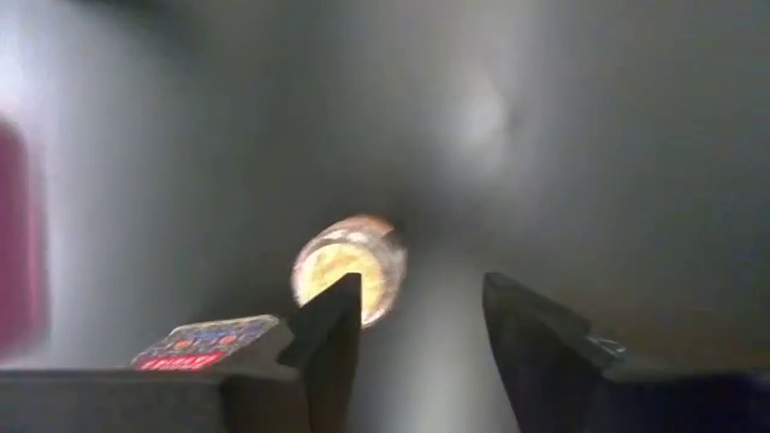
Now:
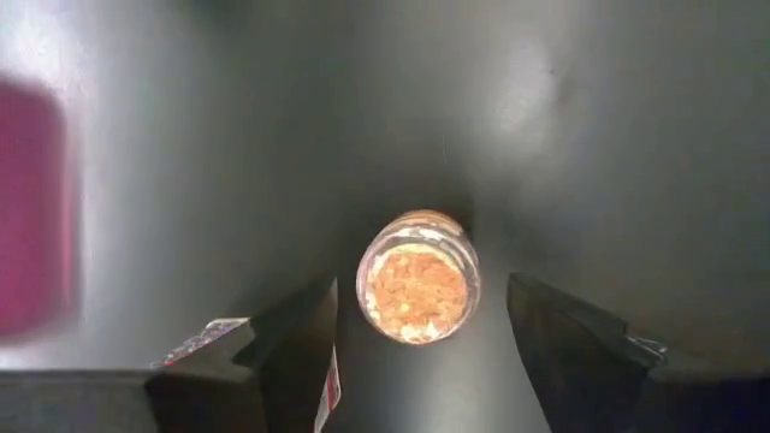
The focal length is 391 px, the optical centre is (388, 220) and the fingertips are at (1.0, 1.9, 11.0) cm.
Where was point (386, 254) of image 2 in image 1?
[317, 253]
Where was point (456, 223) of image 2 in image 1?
[389, 226]
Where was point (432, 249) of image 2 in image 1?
[354, 248]
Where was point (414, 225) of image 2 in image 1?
[344, 228]
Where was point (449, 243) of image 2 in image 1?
[373, 244]
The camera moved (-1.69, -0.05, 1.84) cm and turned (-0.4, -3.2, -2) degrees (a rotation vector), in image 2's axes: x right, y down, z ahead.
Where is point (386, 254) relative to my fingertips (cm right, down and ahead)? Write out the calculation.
Match in image 1: (317, 253)
Lens distortion: small
With the camera's turn undone = (317, 253) rotated by (0.4, 3.2, 2) degrees = (338, 248)
Parallax in x = 338 - 386 = -48 px
Pixels from centre = 338 - 388 = -50 px
Depth = (focal length * move right - pixels from centre * move ahead) / parallax = (391 * (-1.69) - (-50) * 1.84) / (-48) = (-660.79 - (-92)) / (-48) = -568.79 / (-48) = 11.8 cm
Right of the camera = (x - centre x) * depth / focal length = (386 - 388) * 11.8 / 391 = -0.1 cm
Down from the camera = (y - centre y) * depth / focal length = (254 - 220) * 11.8 / 391 = 1.0 cm
Offset = (right, down, depth) - fingertips = (-0.1, 1.0, 11.8) - (1.0, 1.9, 11.0) = (-1.1, -0.9, 0.8) cm
Between the fingers? maybe
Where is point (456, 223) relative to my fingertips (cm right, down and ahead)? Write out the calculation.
Match in image 1: (389, 226)
Lens distortion: small
With the camera's turn undone = (389, 226) rotated by (0.4, 3.2, 2) degrees = (411, 224)
Parallax in x = 411 - 456 = -45 px
Pixels from centre = 411 - 388 = 23 px
Depth = (focal length * move right - pixels from centre * move ahead) / parallax = (391 * (-1.69) - 23 * 1.84) / (-45) = (-660.79 - 42.32) / (-45) = -703.11 / (-45) = 15.6 cm
Right of the camera = (x - centre x) * depth / focal length = (456 - 388) * 15.6 / 391 = 2.7 cm
Down from the camera = (y - centre y) * depth / focal length = (223 - 220) * 15.6 / 391 = 0.1 cm
Offset = (right, down, depth) - fingertips = (2.7, 0.1, 15.6) - (1.0, 1.9, 11.0) = (1.7, -1.8, 4.6) cm
Between the fingers? no
